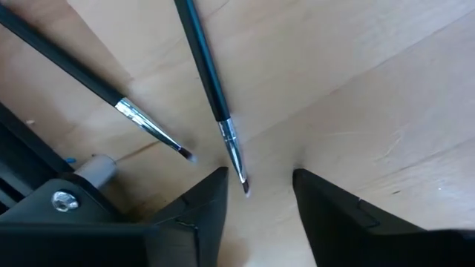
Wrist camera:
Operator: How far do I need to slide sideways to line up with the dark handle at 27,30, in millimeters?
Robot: left by 87 mm
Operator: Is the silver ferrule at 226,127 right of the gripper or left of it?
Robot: left
